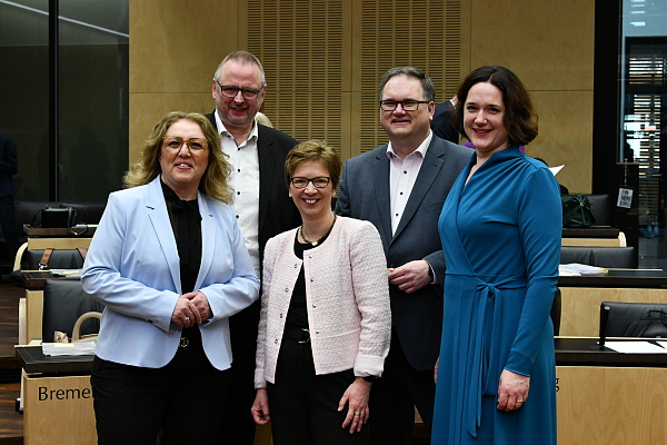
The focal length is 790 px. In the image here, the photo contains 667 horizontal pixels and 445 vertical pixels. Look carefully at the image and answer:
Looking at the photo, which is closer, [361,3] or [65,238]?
[65,238]

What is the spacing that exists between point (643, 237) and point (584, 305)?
4813mm

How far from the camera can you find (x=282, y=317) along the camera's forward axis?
8.54ft

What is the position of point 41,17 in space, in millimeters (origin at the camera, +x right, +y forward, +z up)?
(-4121, 11141, 2897)

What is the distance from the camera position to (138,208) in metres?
2.58

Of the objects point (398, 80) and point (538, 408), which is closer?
point (538, 408)

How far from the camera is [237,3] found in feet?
33.4

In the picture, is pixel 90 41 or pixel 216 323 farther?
pixel 90 41

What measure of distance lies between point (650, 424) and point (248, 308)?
5.69ft

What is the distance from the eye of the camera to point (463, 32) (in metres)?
9.88

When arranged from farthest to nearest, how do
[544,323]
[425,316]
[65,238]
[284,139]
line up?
[65,238] → [284,139] → [425,316] → [544,323]

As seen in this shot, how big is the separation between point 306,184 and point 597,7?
828 cm

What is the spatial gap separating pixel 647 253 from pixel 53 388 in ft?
25.7

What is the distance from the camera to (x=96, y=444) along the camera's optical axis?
10.5 ft

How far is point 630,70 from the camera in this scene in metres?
9.70

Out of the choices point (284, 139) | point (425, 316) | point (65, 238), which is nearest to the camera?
point (425, 316)

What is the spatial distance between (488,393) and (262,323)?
0.81 metres

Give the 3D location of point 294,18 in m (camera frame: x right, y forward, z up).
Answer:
(-0.51, 10.20, 2.64)

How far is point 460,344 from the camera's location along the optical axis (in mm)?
2416

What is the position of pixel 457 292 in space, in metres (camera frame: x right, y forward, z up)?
(0.38, 2.43, -0.21)

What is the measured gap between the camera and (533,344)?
7.35 feet

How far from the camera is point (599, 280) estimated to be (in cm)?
488

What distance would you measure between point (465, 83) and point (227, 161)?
2.97 ft
